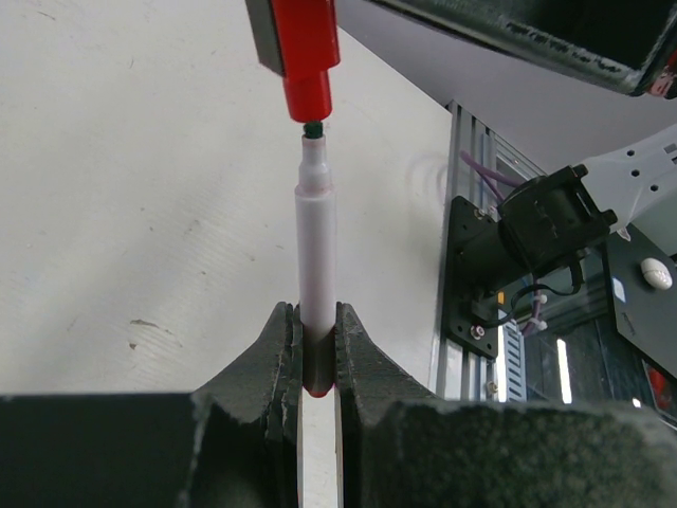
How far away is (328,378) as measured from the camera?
12.3cm

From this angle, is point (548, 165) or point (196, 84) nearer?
point (196, 84)

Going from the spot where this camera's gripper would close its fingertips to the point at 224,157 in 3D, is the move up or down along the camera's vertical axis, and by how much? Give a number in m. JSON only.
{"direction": "up", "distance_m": 0.101}

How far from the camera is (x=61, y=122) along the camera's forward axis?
1.033 feet

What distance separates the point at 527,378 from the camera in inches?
18.92

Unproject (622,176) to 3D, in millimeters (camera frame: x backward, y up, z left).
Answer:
(-389, 65, -239)

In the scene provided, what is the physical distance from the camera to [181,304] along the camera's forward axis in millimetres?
303

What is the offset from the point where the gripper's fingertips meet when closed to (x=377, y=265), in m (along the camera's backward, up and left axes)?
(-0.281, 0.009, -0.041)

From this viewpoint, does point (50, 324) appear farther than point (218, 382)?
Yes

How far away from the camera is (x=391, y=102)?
0.583 metres

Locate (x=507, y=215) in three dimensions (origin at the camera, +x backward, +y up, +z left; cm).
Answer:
(-43.3, 3.6, -15.7)

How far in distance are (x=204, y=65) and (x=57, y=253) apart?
0.236m

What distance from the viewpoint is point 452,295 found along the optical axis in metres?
0.461

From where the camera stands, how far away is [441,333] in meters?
0.438

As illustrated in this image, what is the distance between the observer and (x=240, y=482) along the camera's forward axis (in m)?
0.054

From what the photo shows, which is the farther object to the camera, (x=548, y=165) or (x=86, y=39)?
(x=548, y=165)

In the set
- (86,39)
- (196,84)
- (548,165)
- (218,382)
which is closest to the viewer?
(218,382)

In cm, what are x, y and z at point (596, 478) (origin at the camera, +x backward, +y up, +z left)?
(-3.1, -1.5, -1.7)

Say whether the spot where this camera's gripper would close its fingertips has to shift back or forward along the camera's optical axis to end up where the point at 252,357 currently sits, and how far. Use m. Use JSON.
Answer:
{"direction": "back", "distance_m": 0.052}

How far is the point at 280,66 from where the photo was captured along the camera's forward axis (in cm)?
7.9

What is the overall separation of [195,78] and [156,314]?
229mm

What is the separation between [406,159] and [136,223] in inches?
12.96

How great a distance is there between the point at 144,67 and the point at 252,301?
221mm

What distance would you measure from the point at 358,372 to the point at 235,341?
23.9 centimetres

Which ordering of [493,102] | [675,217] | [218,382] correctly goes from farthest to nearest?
1. [675,217]
2. [493,102]
3. [218,382]

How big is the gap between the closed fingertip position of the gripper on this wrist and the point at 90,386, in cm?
17.6

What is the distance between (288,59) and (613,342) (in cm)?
67.4
